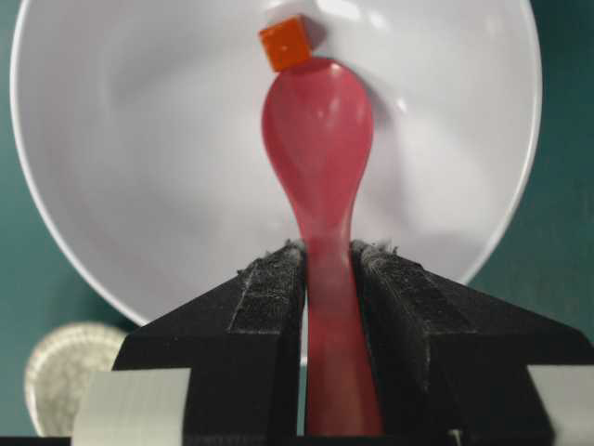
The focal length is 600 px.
The estimated distance from the bowl at [139, 168] to the small red block at [284, 42] is 2.7 in.
The span of the small red block from edge to edge is 0.6 in.
